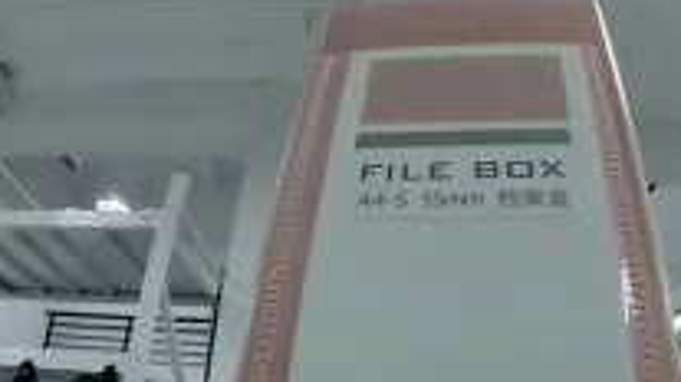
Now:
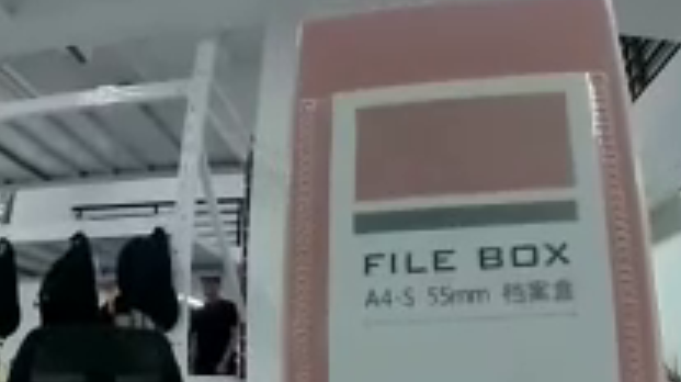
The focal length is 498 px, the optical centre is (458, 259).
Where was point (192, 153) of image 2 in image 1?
[154, 284]
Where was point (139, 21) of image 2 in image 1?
[122, 140]
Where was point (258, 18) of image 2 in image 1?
[241, 150]
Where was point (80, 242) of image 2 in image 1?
[27, 371]
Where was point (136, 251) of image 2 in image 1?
out of view
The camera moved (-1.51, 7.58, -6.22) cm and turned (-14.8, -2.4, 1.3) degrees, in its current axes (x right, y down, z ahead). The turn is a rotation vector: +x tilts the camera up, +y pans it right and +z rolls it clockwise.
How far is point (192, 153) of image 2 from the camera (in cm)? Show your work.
Match in image 1: (154, 284)
Lens distortion: too large to triangulate
Depth by eye ≈ 129.4 cm
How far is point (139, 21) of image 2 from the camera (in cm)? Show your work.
Match in image 1: (122, 140)
Lens distortion: too large to triangulate
Depth by eye ≈ 194.8 cm
